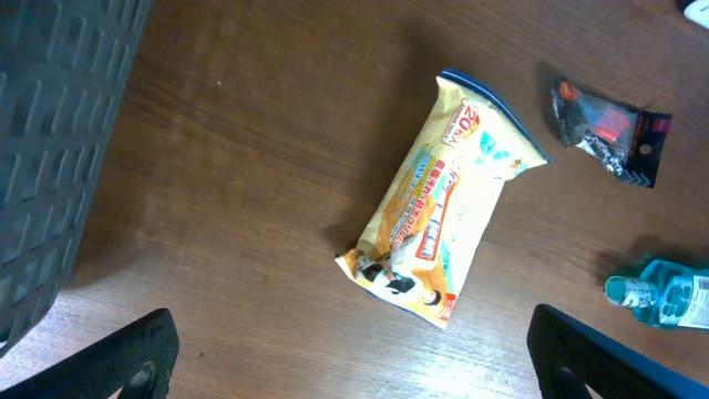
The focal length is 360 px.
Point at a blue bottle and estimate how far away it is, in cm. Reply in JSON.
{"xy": [666, 295], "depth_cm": 36.7}
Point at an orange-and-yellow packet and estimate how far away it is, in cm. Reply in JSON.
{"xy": [410, 259], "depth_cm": 29.7}
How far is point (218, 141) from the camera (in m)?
0.311
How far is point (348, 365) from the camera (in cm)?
36.5
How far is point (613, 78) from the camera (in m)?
0.364
